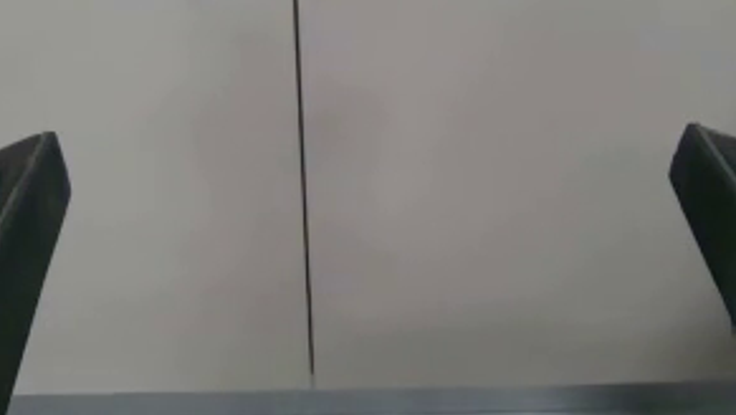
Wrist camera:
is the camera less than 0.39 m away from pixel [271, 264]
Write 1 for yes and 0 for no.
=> 0
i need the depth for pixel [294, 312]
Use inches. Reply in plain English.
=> The distance between the lens and pixel [294, 312] is 27.6 in.
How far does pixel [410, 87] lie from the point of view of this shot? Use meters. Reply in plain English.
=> In this image, the depth of pixel [410, 87] is roughly 0.566 m.
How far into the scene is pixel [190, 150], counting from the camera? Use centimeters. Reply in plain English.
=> Relative to the camera, pixel [190, 150] sits at a depth of 58.6 cm.
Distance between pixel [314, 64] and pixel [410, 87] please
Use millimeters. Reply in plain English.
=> A string stretched from pixel [314, 64] to pixel [410, 87] would measure 68 mm.
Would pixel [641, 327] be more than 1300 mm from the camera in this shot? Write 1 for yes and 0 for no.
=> 0
